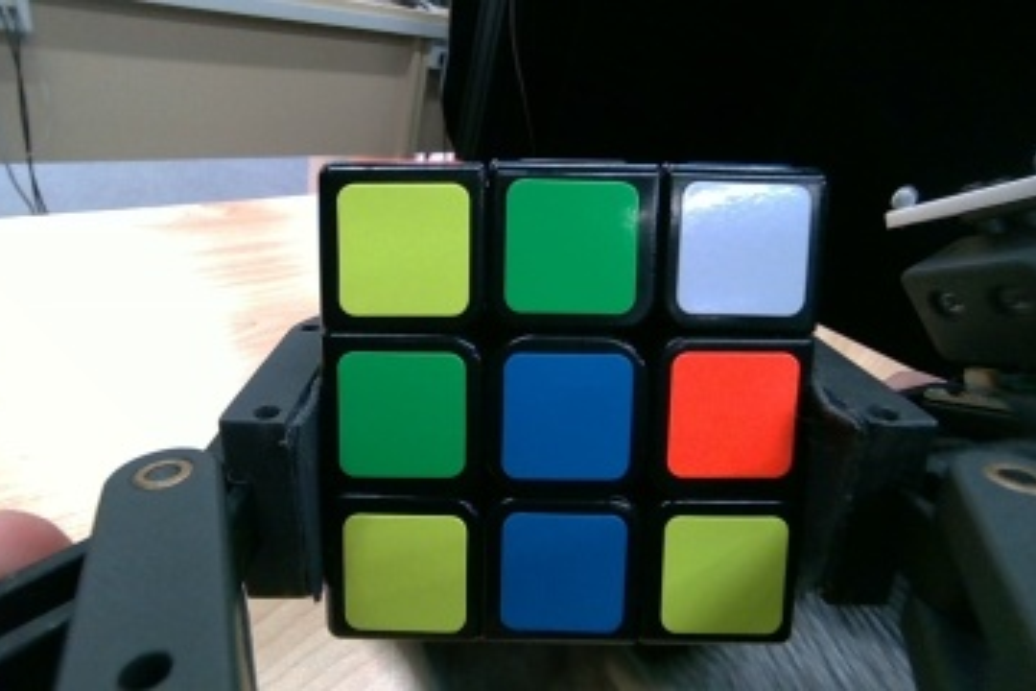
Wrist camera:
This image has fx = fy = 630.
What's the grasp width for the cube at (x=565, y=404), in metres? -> 0.065
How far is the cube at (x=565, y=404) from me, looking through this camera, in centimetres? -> 8.3
